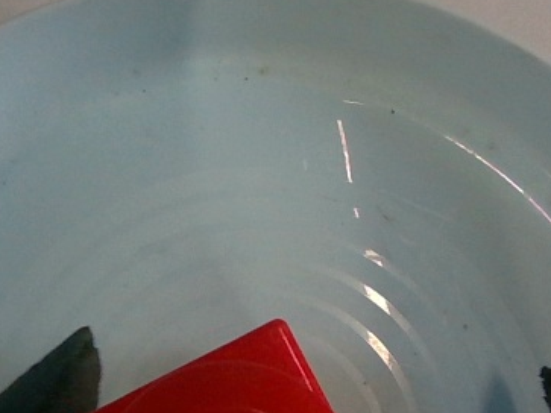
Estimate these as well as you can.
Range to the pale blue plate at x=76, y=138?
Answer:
Its depth is about 126mm.
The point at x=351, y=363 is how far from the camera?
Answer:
I'd say 113mm.
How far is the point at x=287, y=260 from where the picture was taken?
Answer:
About 119mm from the camera.
